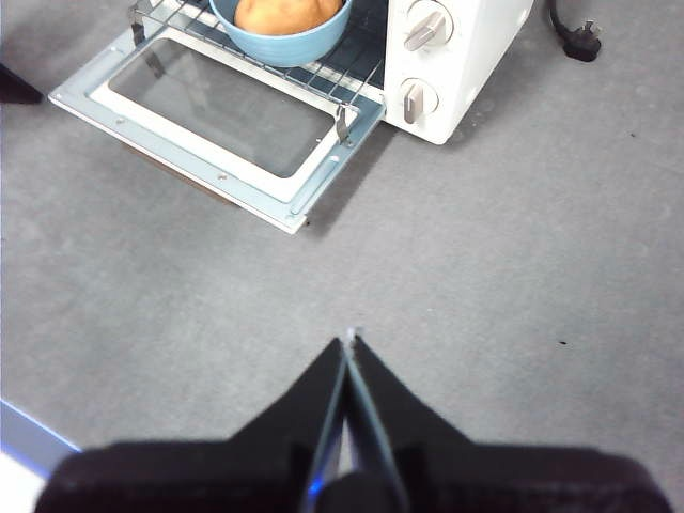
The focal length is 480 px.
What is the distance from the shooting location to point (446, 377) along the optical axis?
39.5cm

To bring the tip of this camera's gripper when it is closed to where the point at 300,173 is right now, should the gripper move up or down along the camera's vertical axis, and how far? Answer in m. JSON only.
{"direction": "up", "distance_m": 0.099}

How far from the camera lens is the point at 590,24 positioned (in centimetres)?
54.9

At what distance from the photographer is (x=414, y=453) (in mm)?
64

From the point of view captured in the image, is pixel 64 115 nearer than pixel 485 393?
No

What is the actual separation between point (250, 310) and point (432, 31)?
0.27m

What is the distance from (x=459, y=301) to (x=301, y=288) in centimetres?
14.0

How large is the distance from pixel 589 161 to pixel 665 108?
0.386 feet

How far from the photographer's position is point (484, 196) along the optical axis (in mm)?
470

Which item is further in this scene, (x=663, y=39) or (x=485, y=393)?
(x=663, y=39)

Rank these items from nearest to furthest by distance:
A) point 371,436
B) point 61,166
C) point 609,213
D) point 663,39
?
point 371,436, point 609,213, point 61,166, point 663,39

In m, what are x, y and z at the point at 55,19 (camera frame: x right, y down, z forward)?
(-0.358, -0.285, 0.583)

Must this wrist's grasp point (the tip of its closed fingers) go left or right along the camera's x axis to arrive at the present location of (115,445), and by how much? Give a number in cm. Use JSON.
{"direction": "left", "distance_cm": 2.7}

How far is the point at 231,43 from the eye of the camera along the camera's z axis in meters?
0.51

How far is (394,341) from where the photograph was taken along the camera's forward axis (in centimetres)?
40.9

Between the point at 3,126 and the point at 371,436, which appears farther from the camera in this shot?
the point at 3,126

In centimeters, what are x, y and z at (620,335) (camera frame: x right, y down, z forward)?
(22.7, 6.8, 40.8)

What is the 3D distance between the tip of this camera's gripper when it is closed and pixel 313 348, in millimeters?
280

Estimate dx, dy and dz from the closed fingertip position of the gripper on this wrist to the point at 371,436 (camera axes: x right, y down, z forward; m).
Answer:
(0.004, 0.008, -0.044)

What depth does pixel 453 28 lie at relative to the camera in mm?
347

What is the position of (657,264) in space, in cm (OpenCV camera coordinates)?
(27.7, 0.9, 43.6)

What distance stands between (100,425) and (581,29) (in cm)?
62.4

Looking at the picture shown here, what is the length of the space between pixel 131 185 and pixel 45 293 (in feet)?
0.42

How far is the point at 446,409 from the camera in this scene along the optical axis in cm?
38.4

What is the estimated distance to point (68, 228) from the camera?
0.46 metres

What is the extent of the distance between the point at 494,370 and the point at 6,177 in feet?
1.64

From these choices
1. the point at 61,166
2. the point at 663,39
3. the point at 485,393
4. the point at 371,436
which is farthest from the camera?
the point at 663,39
